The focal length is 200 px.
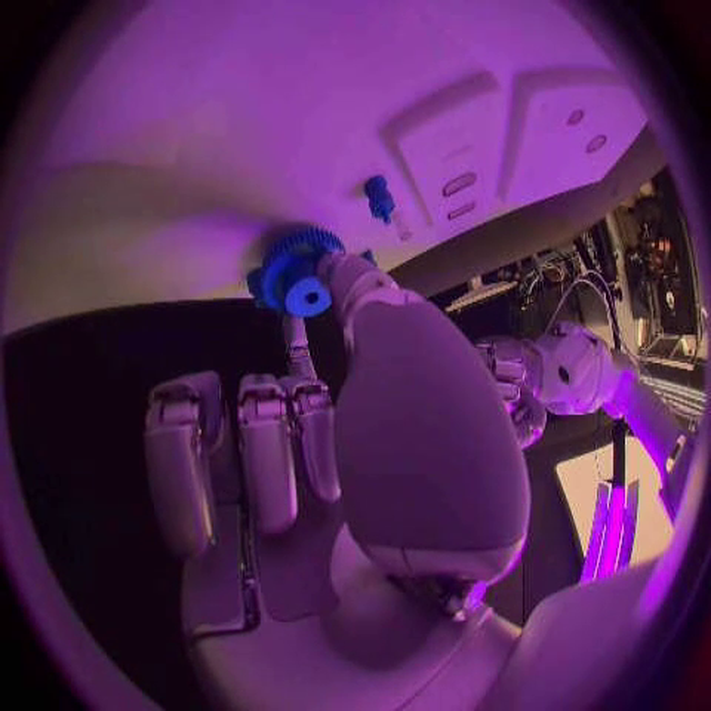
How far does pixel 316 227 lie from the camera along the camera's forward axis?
0.118m

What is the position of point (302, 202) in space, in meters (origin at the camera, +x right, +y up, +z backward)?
(-0.025, 0.065, -0.093)

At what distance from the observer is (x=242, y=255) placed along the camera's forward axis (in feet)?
0.374

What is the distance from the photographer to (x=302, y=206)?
0.096 m

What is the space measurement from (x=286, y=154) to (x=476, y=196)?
0.136 metres

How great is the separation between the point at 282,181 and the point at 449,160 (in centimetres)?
8.5

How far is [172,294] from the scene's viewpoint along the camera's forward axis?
110 mm

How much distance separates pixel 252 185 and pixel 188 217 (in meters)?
0.032

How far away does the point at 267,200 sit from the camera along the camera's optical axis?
0.268 feet

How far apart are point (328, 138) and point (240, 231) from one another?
63 millimetres

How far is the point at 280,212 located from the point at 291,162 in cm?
3.0

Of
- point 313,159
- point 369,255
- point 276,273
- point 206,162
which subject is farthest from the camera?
point 369,255

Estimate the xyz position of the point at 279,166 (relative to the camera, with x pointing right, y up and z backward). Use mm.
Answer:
(-29, 63, -66)

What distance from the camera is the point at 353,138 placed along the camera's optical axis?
6.5 cm

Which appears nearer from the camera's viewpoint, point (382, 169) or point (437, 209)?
point (382, 169)

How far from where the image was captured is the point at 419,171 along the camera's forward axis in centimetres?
8.5

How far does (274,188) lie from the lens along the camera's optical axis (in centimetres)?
7.7

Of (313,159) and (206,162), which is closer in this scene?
(206,162)

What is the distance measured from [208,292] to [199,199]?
90mm

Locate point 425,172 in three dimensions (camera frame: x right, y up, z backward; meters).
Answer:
(0.041, 0.079, -0.086)

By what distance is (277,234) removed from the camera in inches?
4.33

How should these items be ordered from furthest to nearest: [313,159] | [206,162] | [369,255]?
[369,255]
[313,159]
[206,162]
